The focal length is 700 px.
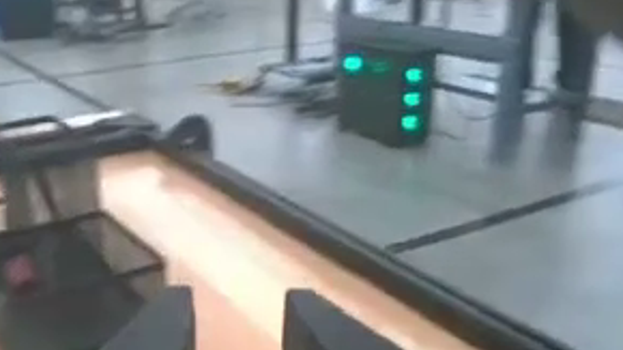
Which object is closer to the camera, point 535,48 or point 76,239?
point 76,239

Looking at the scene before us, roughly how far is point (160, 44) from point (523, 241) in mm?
3189

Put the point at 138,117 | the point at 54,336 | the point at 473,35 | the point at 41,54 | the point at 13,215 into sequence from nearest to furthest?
the point at 54,336 → the point at 13,215 → the point at 138,117 → the point at 473,35 → the point at 41,54

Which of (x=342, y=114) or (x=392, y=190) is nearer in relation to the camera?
(x=392, y=190)

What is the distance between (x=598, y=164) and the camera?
11.162 ft

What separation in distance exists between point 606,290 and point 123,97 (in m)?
2.736

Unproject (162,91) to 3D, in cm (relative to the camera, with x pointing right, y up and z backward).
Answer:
(-92.3, 51.8, -424.6)

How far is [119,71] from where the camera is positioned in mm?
4461

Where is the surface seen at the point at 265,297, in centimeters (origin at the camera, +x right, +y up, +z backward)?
(-3.3, -8.4, -48.1)

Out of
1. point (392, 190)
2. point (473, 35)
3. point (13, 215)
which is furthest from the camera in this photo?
point (473, 35)

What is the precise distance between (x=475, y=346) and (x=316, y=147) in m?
3.129

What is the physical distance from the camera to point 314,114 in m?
4.110

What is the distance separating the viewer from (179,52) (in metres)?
4.854

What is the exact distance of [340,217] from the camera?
2.753 meters

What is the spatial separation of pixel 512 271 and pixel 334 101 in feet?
6.407

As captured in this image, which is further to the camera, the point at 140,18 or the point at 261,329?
the point at 140,18

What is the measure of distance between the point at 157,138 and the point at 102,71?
387.6 centimetres

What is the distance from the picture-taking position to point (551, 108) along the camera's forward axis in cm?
377.4

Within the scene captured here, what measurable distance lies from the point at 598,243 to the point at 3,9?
3824mm

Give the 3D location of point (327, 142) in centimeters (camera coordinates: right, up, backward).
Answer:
(6.6, 16.0, -363.2)

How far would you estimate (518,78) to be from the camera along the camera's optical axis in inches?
137.18

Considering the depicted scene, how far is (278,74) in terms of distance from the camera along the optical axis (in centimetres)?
448.1

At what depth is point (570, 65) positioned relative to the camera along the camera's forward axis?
3705mm
